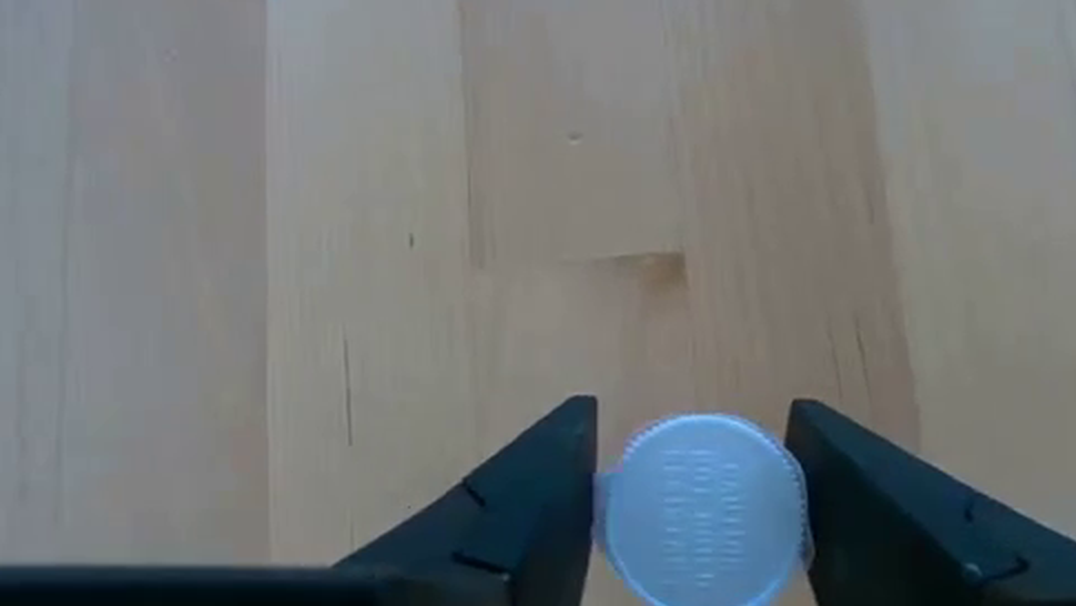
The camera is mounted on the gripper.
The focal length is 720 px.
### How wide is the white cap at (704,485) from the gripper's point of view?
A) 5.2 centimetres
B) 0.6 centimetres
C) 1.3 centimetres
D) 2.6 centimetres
D) 2.6 centimetres

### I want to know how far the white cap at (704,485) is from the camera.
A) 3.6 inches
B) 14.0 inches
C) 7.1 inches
A) 3.6 inches

